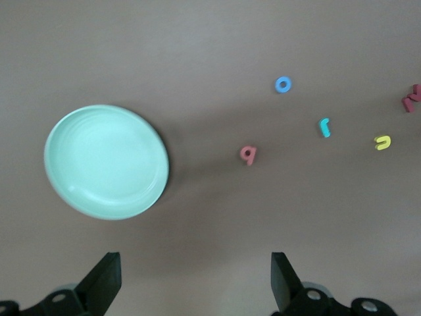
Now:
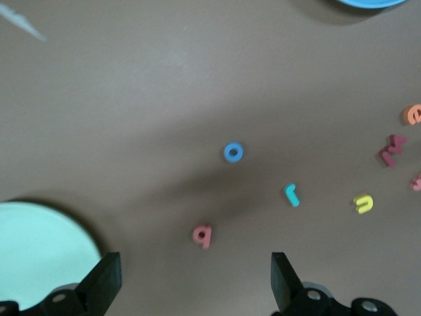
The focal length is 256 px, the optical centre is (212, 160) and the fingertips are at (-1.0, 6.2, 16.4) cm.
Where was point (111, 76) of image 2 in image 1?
[193, 9]
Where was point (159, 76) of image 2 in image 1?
[232, 13]
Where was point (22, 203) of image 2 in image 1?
[117, 106]
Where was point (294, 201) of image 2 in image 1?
[326, 132]
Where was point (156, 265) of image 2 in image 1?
[206, 176]
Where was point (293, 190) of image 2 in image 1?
[326, 123]
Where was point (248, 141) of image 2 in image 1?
[297, 76]
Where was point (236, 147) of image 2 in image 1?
[286, 81]
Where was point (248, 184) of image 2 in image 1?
[291, 114]
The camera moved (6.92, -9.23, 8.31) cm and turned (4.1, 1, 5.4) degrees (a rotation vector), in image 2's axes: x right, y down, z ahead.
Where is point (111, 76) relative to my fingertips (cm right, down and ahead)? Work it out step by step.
Match in image 1: (193, 9)
Lens distortion: small
Without the rotation = (193, 9) rotated by (-4.1, -1, -5.4) degrees = (177, 35)
Parallax in x = 177 - 111 = 66 px
Pixels from centre = 177 - 212 = -35 px
Depth = (focal length * move right - pixels from centre * move ahead) / parallax = (256 * 6.92 - (-35) * 8.31) / 66 = (1771.52 - (-290.85)) / 66 = 2062.37 / 66 = 31.2 cm
Right of the camera: about -12.4 cm
Down from the camera: about -10.4 cm
From the fingertips = (right, down, depth) - fingertips = (-12.4, -10.4, 31.2) - (-1.0, 6.2, 16.4) = (-11.4, -16.6, 14.8) cm
Would the fingertips close on that exact spot? no
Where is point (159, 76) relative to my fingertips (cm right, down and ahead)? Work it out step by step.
Match in image 1: (232, 13)
Lens distortion: small
Without the rotation = (232, 13) rotated by (-4.1, -1, -5.4) degrees = (214, 36)
Parallax in x = 214 - 159 = 55 px
Pixels from centre = 214 - 212 = 2 px
Depth = (focal length * move right - pixels from centre * move ahead) / parallax = (256 * 6.92 - 2 * 8.31) / 55 = (1771.52 - 16.62) / 55 = 1754.9 / 55 = 31.9 cm
Right of the camera = (x - centre x) * depth / focal length = (159 - 212) * 31.9 / 256 = -6.6 cm
Down from the camera = (y - centre y) * depth / focal length = (76 - 160) * 31.9 / 256 = -10.5 cm
From the fingertips = (right, down, depth) - fingertips = (-6.6, -10.5, 31.9) - (-1.0, 6.2, 16.4) = (-5.6, -16.7, 15.5) cm
Would the fingertips close on that exact spot? no
